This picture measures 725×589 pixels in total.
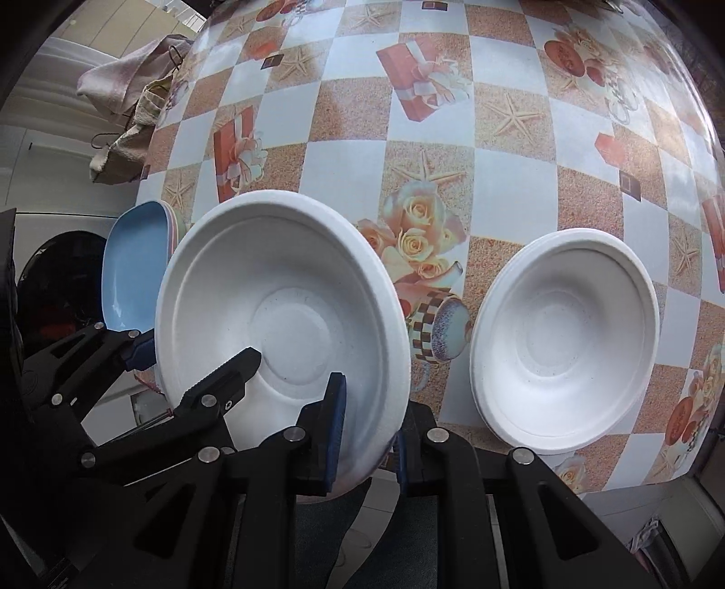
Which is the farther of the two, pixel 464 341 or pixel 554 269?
pixel 464 341

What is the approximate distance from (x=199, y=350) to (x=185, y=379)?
0.058 feet

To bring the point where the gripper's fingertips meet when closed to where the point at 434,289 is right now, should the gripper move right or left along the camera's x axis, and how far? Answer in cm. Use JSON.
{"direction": "right", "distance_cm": 4.2}

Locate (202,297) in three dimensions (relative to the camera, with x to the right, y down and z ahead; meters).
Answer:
(-0.084, -0.006, 0.128)

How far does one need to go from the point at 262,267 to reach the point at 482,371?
0.127 metres

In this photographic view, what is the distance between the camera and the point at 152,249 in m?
0.216

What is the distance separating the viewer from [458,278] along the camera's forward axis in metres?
0.165

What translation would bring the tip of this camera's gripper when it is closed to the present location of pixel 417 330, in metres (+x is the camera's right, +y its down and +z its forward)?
(0.032, -0.023, 0.045)

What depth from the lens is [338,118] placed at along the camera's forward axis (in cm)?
17.2

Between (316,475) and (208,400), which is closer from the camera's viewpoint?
(316,475)

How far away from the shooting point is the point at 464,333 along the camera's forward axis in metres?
0.167

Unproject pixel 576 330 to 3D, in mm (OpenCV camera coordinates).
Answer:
(139, 14, 145)

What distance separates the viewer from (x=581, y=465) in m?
0.145

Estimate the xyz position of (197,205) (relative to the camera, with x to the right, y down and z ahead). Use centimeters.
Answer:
(-15.5, -9.6, 21.3)

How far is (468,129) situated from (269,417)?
215 mm

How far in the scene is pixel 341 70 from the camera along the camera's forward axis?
0.166 metres

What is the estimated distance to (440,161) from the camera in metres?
0.159

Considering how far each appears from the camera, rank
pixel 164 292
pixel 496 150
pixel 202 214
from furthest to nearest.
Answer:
1. pixel 202 214
2. pixel 496 150
3. pixel 164 292

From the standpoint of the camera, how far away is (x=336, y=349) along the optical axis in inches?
5.22

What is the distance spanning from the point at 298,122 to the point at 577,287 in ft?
0.756

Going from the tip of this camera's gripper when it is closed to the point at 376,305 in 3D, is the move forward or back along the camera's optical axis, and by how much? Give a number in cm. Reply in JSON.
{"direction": "back", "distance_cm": 4.1}

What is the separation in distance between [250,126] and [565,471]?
1.276ft

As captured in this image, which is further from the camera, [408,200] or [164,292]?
[408,200]

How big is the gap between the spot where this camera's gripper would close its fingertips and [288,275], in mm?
66

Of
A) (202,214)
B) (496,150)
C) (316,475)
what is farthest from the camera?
(202,214)

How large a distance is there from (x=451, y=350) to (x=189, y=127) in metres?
0.334

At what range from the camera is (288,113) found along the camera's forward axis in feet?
0.595
